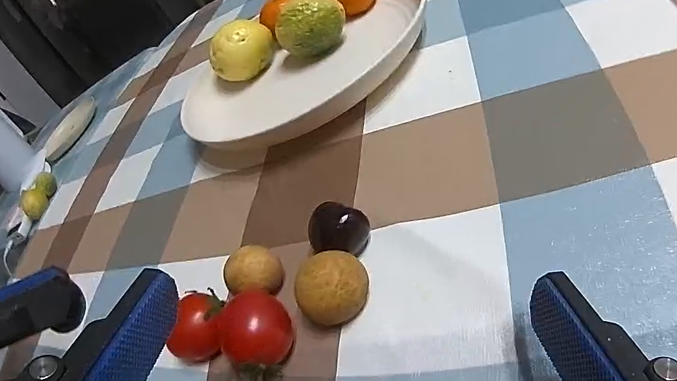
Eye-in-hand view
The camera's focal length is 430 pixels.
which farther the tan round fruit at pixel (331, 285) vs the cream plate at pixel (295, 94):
cream plate
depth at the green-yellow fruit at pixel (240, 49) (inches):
12.2
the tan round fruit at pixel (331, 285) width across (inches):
1.1
